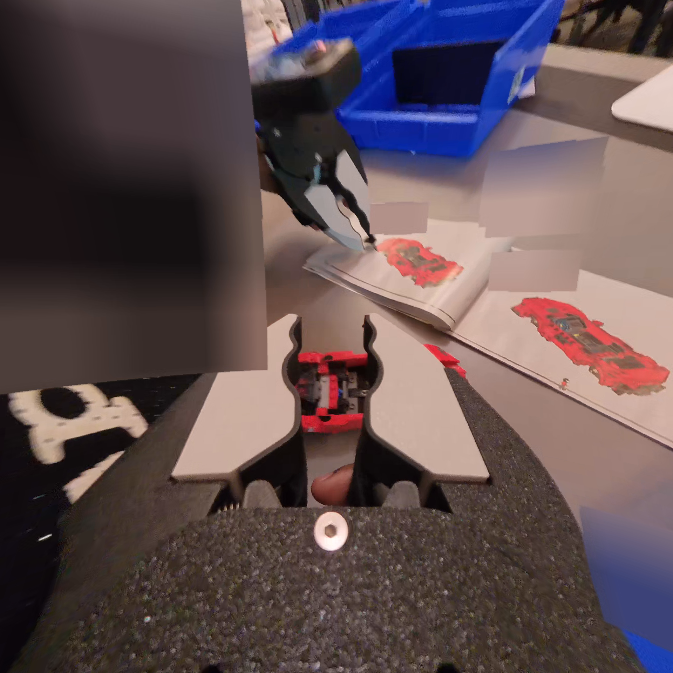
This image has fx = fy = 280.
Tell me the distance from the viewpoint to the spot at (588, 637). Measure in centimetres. 4 centimetres
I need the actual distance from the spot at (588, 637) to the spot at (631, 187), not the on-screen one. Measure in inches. 17 inches
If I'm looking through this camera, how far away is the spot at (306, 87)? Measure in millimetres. 192 millimetres
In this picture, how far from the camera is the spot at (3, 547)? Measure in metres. 0.12 metres
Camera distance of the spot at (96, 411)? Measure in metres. 0.18 metres
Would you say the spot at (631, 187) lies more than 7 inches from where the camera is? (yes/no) Yes
